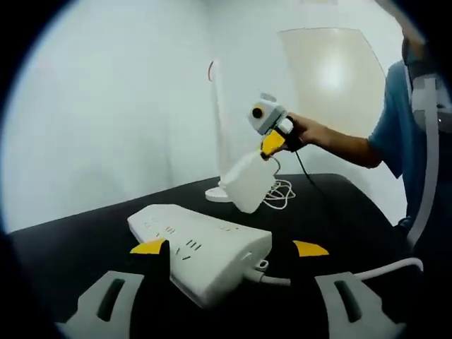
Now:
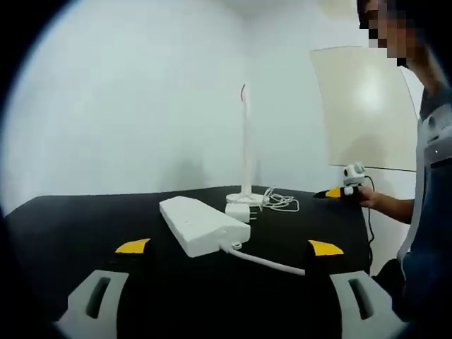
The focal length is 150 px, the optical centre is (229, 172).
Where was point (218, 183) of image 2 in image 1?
[190, 178]
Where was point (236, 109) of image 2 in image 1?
[200, 95]
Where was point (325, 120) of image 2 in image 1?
[298, 99]
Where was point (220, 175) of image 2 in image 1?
[190, 170]
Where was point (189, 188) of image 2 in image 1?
[157, 190]
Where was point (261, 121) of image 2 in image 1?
[227, 105]
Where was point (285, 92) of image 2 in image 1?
[252, 73]
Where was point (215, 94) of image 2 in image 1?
[176, 81]
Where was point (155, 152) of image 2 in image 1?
[114, 153]
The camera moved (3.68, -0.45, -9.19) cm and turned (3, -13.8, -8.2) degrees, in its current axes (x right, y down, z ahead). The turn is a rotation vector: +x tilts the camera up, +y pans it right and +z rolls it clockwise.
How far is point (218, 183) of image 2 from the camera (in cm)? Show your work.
Same point in image 1: (190, 178)
Lens distortion: small
Without the rotation = (190, 178) rotated by (-3, 13.8, 8.2) degrees = (226, 183)
Shift in x = 226 − 218 = 8 px, too small to triangulate
Depth ≈ 83.5 cm
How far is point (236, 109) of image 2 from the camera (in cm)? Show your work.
Same point in image 1: (200, 95)
Lens distortion: too large to triangulate
Depth ≈ 92.0 cm
